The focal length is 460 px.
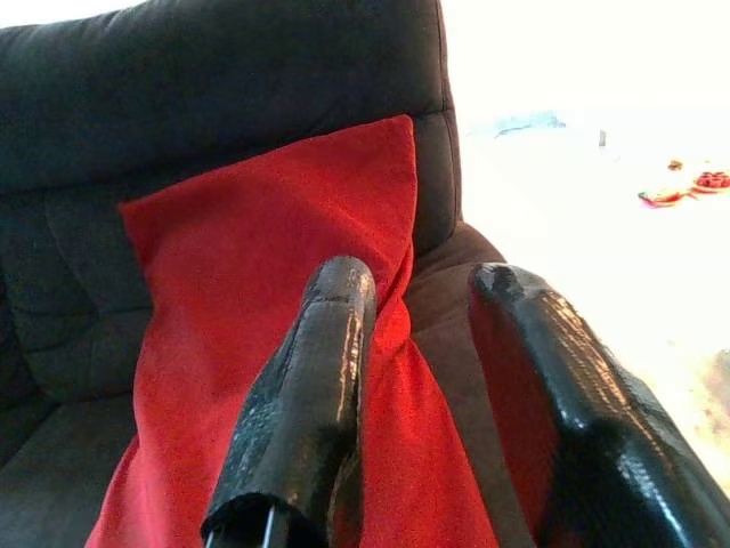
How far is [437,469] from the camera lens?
33.2 cm

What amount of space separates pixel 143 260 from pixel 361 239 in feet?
1.03

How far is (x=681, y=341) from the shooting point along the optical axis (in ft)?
3.17

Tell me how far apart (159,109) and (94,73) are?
88 millimetres

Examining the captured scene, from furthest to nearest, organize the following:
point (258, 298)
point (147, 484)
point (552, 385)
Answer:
1. point (258, 298)
2. point (147, 484)
3. point (552, 385)

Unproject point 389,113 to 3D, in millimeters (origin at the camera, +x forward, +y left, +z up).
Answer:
(593, -31, 199)

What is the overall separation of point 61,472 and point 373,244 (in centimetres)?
47.5

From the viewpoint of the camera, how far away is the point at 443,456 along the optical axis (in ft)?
1.13

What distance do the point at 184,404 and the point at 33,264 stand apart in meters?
0.38

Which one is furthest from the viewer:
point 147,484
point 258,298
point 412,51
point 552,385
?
point 412,51

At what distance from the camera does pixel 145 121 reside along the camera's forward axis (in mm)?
590

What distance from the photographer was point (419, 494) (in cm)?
31.1

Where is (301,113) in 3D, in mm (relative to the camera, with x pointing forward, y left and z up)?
(587, 82, 197)

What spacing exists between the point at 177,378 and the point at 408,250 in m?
0.28

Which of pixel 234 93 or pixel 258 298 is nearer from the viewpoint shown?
pixel 258 298

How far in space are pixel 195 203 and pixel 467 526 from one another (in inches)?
17.88

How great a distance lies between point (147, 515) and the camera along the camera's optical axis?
36.4cm

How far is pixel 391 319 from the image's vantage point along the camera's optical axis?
0.43 m

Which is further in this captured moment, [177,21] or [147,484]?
[177,21]

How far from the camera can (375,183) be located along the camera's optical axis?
0.53 meters

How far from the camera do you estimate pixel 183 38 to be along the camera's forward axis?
1.825ft

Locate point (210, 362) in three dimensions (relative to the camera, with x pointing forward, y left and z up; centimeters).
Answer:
(47.1, 15.9, -9.6)

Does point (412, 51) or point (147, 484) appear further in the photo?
point (412, 51)
